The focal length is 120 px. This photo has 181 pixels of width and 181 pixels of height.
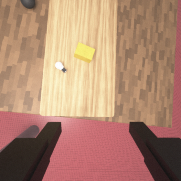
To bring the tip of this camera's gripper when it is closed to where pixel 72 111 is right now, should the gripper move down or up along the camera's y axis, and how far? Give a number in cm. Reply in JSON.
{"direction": "down", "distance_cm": 3.0}

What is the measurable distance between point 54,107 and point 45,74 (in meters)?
0.106

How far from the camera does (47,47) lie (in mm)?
365

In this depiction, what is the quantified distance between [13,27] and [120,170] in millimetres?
1302

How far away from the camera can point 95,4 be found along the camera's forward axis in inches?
16.29

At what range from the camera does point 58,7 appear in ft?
1.258

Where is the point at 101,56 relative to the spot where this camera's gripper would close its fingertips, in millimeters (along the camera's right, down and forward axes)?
(31, -154, 282)

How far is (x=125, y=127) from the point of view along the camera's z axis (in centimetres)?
114.1

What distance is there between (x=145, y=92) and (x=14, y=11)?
0.507 meters

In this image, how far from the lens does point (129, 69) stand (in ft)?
1.397

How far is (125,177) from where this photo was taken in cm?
110.1

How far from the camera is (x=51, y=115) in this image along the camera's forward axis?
1.154 ft

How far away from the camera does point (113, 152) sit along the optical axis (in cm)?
109.4

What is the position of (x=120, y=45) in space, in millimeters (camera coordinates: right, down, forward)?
(109, -165, 425)

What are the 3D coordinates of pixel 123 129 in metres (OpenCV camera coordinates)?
(0.323, 0.386, 1.135)

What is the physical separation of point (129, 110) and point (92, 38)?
285mm

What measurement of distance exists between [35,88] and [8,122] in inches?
31.23

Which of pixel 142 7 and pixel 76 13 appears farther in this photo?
pixel 142 7

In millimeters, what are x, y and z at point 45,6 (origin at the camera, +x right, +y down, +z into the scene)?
(-146, -271, 375)

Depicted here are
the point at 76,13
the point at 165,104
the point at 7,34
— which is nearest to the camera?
the point at 7,34

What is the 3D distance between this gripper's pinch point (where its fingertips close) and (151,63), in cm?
42.5

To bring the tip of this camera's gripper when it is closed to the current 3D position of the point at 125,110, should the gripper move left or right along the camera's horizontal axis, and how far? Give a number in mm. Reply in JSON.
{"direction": "right", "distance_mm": 120}

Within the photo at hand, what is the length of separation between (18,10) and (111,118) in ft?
1.475

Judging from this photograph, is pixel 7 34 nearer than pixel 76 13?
Yes

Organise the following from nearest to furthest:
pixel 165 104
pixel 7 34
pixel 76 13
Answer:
pixel 7 34 < pixel 76 13 < pixel 165 104

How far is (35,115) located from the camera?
0.970 metres
